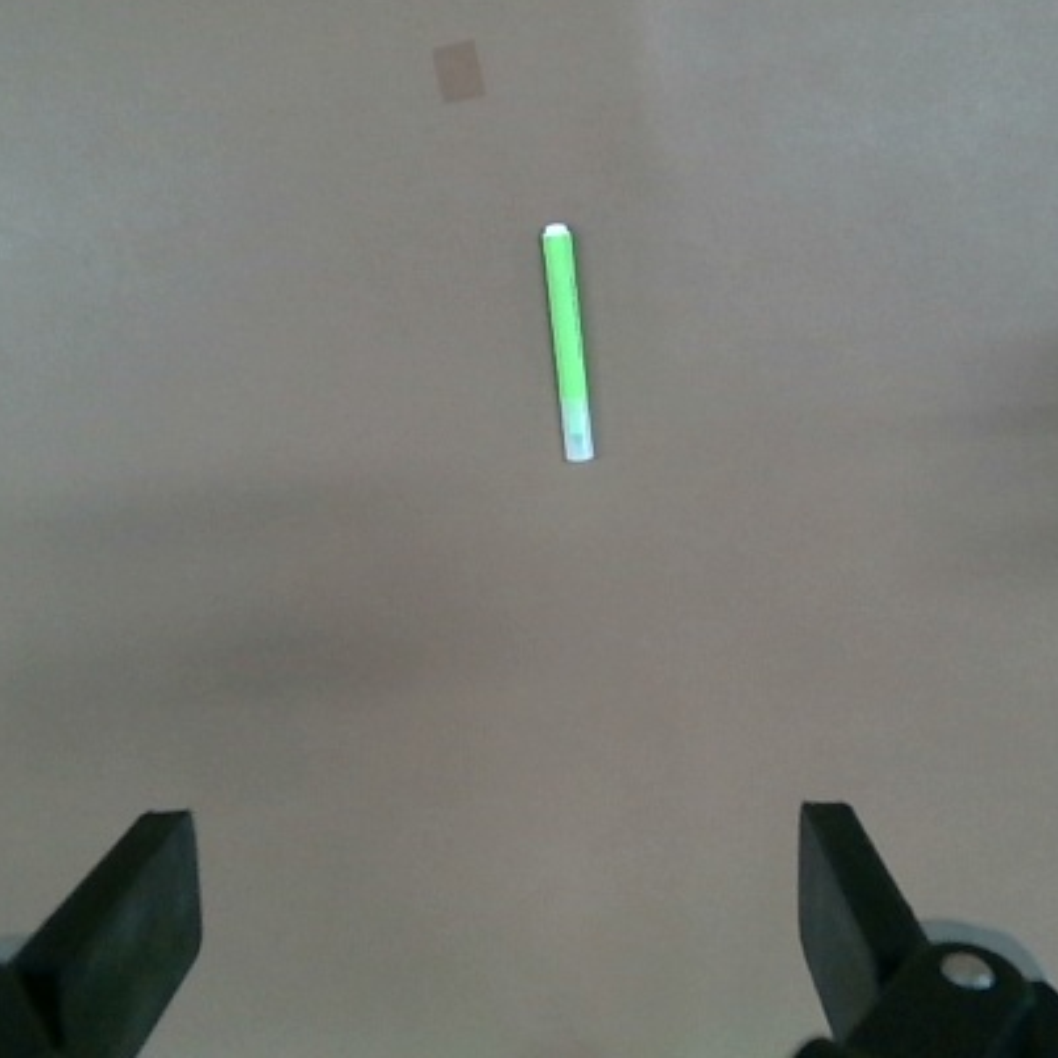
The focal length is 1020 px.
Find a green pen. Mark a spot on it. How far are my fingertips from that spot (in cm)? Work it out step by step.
Where the fingertips would meet: at (503, 823), depth ≈ 16.4 cm
Green pen: at (555, 242), depth ≈ 56.0 cm
Forward = object depth - fingertip depth = 56.0 - 16.4 = 39.6 cm
Right of the fingertips ≈ 0.4 cm
Down from the fingertips ≈ -17.0 cm
Total distance = sqrt(forward^2 + right^2 + down^2) = sqrt(39.6^2 + 0.4^2 + (-17.0)^2) = 43.1 cm
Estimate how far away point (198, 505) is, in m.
0.593
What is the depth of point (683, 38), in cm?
54.7
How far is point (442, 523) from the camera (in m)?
0.594
